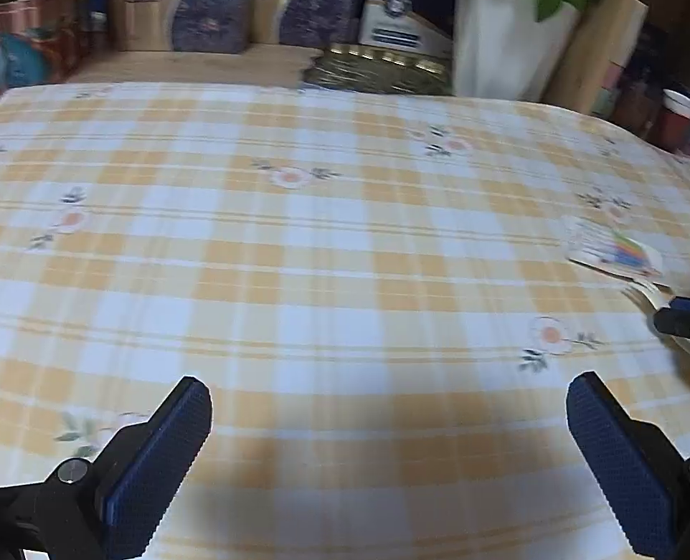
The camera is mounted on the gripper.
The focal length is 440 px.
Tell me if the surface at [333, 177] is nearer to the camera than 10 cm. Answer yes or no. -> No
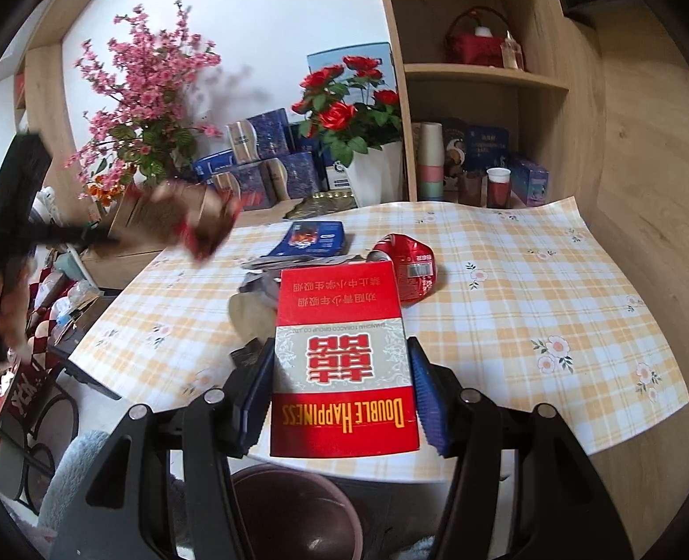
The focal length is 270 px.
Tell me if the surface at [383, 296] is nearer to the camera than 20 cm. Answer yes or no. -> Yes
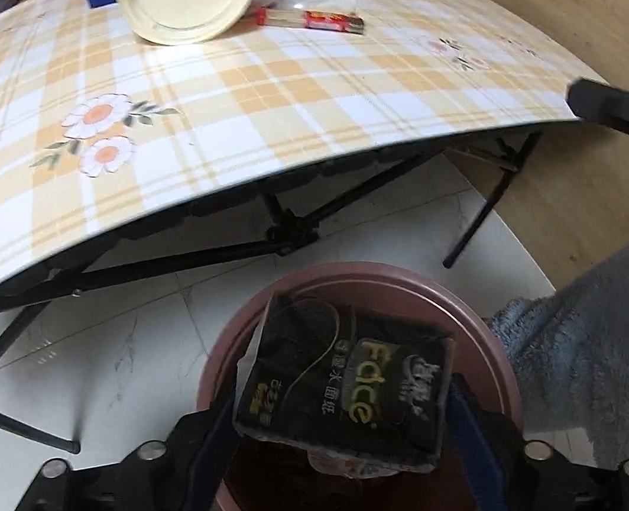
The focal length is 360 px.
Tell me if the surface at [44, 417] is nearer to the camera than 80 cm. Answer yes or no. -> Yes
